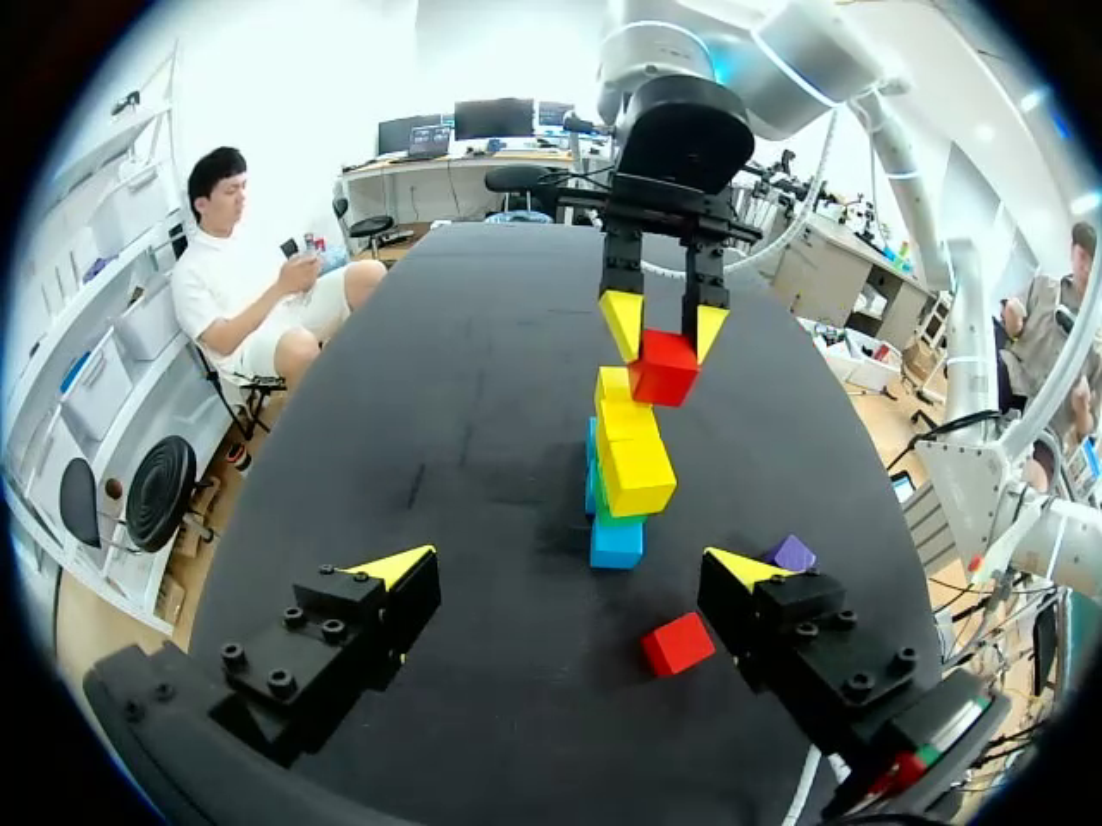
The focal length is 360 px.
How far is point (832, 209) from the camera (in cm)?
192.9
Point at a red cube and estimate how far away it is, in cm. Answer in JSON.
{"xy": [663, 370], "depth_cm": 18.4}
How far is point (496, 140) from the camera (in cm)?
203.9
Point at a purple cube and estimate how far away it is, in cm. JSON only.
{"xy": [789, 554], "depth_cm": 21.0}
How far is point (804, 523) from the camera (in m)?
0.260
